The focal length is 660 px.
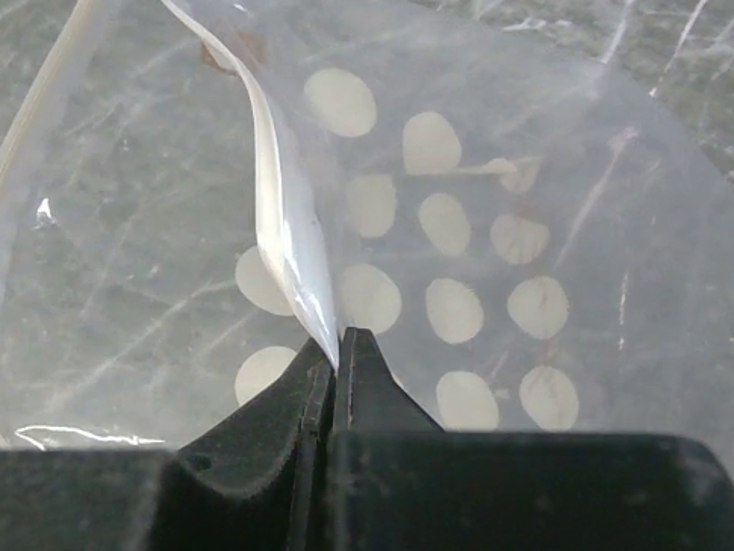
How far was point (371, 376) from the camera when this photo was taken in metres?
0.108

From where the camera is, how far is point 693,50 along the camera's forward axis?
0.394m

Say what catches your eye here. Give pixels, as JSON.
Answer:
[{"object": "zip-top bag", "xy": [474, 249]}, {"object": "zipper", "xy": [0, 170]}]

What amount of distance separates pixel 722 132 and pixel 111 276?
1.200 ft

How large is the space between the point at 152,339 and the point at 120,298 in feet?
0.100

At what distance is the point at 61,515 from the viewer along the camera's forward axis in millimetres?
32

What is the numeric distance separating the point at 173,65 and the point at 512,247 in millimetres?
234

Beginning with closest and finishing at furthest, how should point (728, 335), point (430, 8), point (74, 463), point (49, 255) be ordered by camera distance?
1. point (74, 463)
2. point (728, 335)
3. point (49, 255)
4. point (430, 8)

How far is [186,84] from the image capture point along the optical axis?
1.312ft

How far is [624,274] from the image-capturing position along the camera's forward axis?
361 mm

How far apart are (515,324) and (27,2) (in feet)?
1.205

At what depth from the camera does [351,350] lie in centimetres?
12.3

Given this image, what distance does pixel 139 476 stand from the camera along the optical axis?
0.109ft

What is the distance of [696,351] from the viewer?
351 mm

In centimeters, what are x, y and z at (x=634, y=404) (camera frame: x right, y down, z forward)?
(14.2, 6.9, 34.8)

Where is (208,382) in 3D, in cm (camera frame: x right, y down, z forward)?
(-8.7, 5.8, 36.1)

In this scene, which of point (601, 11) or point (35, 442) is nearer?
point (35, 442)

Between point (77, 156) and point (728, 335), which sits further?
point (77, 156)
